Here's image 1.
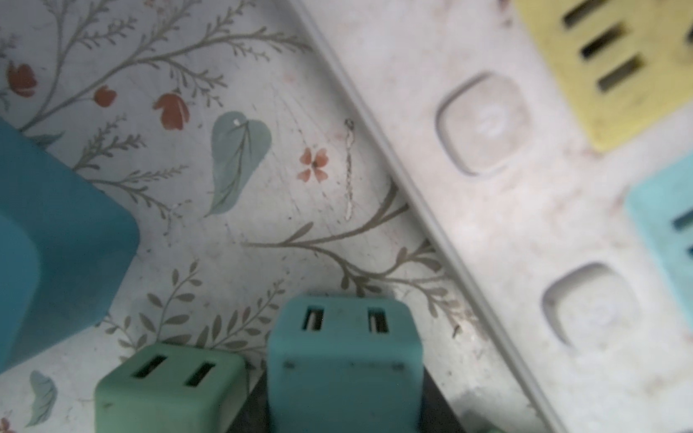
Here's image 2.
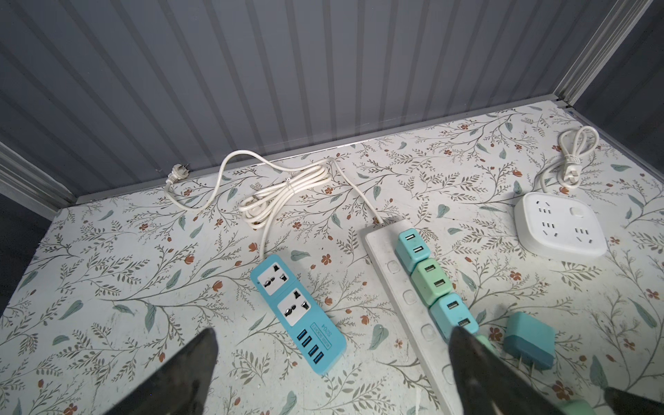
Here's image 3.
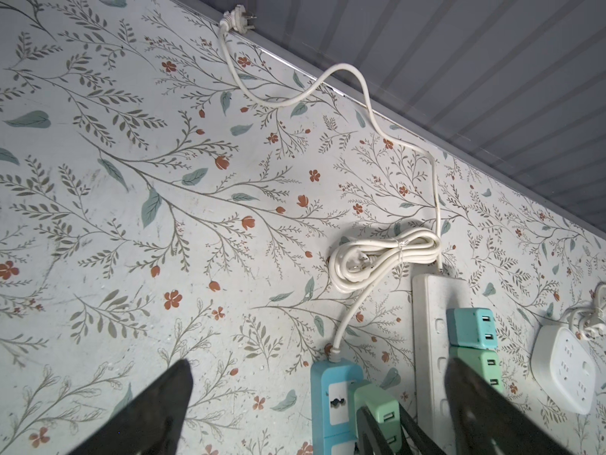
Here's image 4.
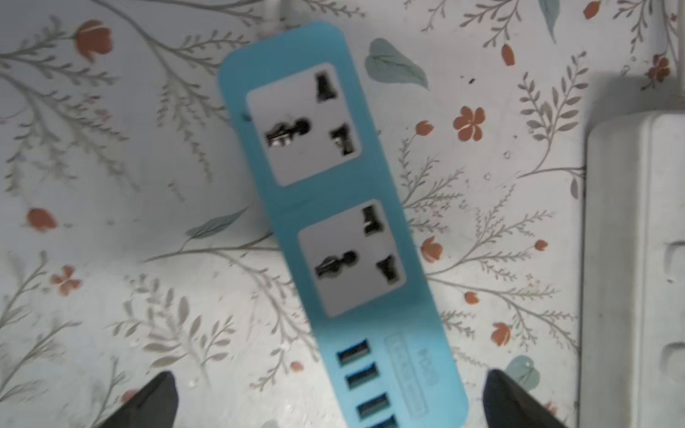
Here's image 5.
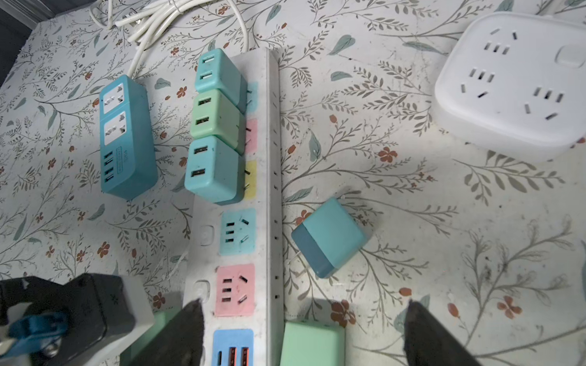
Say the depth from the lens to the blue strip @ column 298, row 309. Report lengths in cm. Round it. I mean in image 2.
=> Approximately 31 centimetres
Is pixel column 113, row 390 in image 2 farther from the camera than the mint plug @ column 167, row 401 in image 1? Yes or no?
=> Yes
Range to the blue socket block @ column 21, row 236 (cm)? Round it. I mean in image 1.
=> Approximately 7 centimetres
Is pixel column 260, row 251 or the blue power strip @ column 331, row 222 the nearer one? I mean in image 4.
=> The blue power strip @ column 331, row 222
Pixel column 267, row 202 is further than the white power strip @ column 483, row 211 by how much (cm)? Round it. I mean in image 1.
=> Approximately 4 centimetres
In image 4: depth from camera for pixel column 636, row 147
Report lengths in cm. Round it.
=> Approximately 14 centimetres
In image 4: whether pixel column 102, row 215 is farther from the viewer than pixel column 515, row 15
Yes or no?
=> No
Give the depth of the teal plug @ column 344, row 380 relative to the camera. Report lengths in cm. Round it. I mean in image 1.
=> Approximately 7 centimetres
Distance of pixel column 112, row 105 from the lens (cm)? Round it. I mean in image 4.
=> Approximately 13 centimetres
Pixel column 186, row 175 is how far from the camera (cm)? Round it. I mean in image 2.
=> Approximately 51 centimetres
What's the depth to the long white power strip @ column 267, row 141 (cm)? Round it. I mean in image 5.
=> Approximately 24 centimetres
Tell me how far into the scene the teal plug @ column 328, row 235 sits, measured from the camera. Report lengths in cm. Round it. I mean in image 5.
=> Approximately 20 centimetres
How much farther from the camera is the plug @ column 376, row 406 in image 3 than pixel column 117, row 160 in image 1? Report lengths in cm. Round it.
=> 11 centimetres
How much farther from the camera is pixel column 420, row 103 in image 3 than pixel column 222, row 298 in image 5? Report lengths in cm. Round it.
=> 22 centimetres
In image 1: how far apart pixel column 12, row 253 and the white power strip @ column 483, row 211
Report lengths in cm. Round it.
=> Approximately 11 centimetres
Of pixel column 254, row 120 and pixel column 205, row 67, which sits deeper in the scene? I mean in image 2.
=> Pixel column 254, row 120
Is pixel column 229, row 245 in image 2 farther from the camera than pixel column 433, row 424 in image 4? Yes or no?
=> Yes
